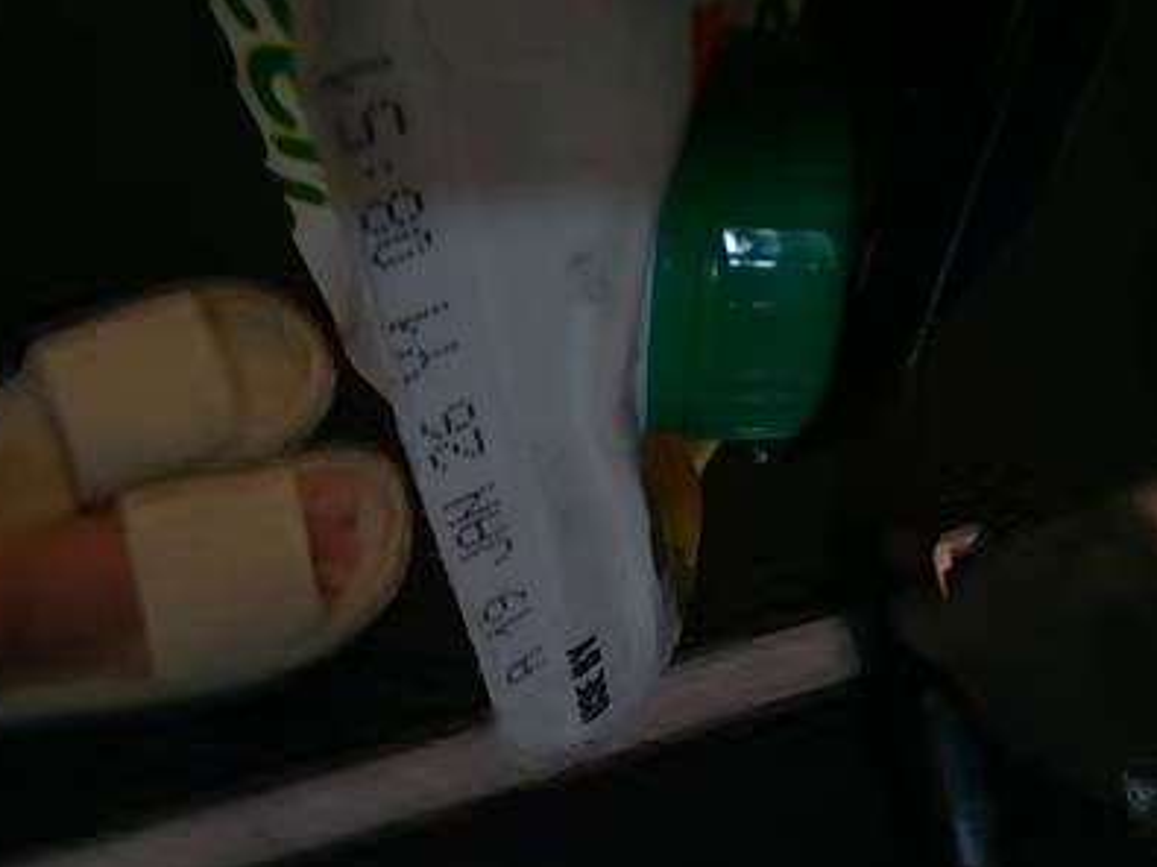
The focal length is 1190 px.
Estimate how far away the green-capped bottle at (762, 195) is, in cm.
7.9
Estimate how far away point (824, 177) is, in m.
0.075
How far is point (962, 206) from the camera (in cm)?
7.3
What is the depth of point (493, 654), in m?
0.085
